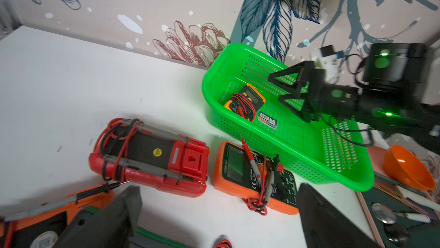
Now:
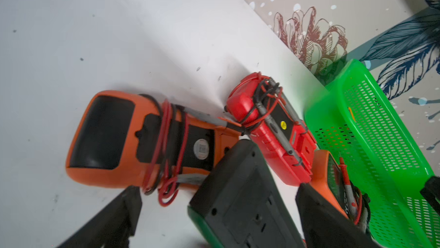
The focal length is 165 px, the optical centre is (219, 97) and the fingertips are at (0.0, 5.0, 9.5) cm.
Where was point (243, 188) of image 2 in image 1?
out of view
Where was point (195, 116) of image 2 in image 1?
[25, 216]
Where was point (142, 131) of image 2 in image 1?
out of view
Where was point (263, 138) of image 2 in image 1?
[136, 177]
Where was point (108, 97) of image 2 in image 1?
out of view
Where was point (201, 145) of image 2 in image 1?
[43, 239]
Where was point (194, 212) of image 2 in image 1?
out of view
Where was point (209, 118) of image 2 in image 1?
[45, 206]
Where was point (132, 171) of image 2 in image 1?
out of view
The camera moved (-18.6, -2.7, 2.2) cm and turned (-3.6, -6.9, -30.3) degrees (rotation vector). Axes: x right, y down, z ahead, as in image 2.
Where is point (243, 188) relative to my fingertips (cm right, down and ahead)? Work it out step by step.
In image 1: out of view, so can't triangulate
Depth by eye ≈ 15.0 cm
Right of the camera ≈ 2.2 cm
Down from the camera ≈ 7.7 cm
Offset = (right, down, depth) - fingertips = (2.2, 7.7, 15.0) - (0.0, 5.0, 9.5) = (2.2, 2.7, 5.5) cm
Would the fingertips close on that exact spot? no
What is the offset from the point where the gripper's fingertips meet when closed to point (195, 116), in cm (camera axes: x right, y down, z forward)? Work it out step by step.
In image 1: (25, 216)
Lens distortion: small
Corrected for the turn = (25, 216) rotated by (3.6, 6.9, 30.3) degrees = (45, 97)
Parallax in x = 45 - 195 = -150 px
Pixels from centre = 45 - 219 = -174 px
Depth = (focal length * move right - pixels from centre * move ahead) / parallax = (165 * (-18.6) - (-174) * 2.2) / (-150) = (-3069 - (-382.8)) / (-150) = -2686.2 / (-150) = 17.9 cm
Right of the camera ≈ -2.6 cm
Down from the camera ≈ 1.9 cm
Offset = (right, down, depth) - fingertips = (-2.6, 1.9, 17.9) - (0.0, 5.0, 9.5) = (-2.6, -3.1, 8.4) cm
Would the fingertips close on that exact spot? no
